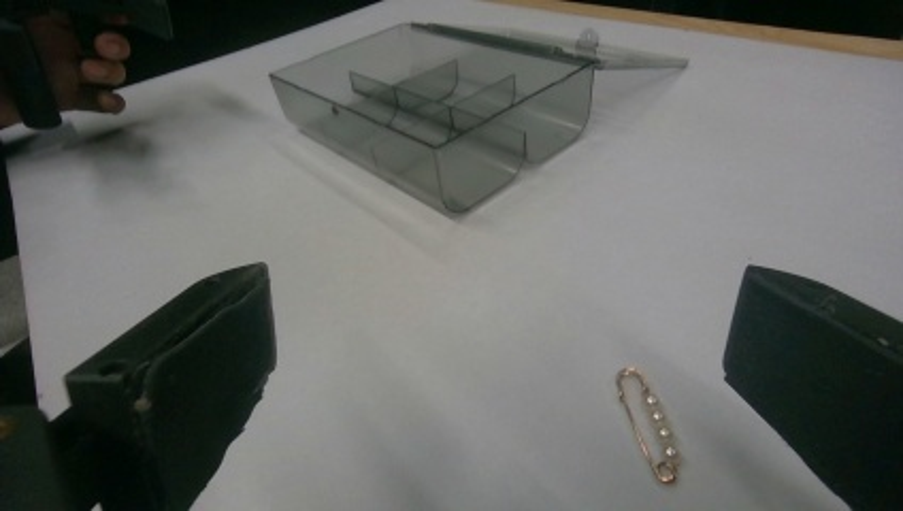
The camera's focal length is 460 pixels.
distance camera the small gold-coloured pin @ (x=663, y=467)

about 14.1 centimetres

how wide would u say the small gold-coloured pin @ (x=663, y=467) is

about 1.2 centimetres

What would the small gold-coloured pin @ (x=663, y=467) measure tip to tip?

about 3.9 centimetres

